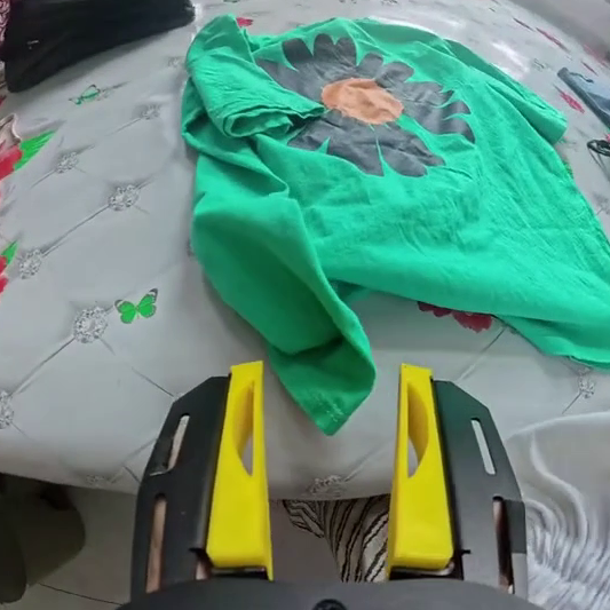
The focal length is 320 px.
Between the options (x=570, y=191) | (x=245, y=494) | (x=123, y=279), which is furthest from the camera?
(x=570, y=191)

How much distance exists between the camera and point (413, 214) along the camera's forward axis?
0.232 meters

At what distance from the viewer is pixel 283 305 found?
19.4 cm

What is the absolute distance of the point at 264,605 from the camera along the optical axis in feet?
0.128

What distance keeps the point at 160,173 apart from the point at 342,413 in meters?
0.254

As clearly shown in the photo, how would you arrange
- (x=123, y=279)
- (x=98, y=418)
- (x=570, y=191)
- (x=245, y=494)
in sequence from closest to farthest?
(x=245, y=494) < (x=98, y=418) < (x=123, y=279) < (x=570, y=191)

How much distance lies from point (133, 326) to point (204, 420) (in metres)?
0.151

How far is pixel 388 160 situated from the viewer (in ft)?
0.903

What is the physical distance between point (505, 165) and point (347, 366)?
300 mm

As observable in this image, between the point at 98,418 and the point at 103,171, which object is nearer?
the point at 98,418

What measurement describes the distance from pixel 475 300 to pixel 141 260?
9.95 inches

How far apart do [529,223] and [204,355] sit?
316 millimetres

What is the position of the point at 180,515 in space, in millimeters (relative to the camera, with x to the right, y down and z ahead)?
(-31, 47, 62)

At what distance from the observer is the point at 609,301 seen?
229 millimetres

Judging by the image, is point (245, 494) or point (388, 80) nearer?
point (245, 494)

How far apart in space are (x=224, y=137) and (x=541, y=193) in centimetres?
32.7

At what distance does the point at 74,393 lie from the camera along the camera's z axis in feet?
0.613

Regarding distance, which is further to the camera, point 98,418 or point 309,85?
point 309,85

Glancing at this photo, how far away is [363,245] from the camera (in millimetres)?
211

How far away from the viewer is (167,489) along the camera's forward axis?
68mm

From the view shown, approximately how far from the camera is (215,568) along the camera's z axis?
5.3 centimetres

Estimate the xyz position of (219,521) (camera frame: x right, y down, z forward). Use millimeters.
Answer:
(-21, 48, 61)

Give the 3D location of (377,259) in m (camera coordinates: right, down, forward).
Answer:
(0.046, -0.030, 0.206)
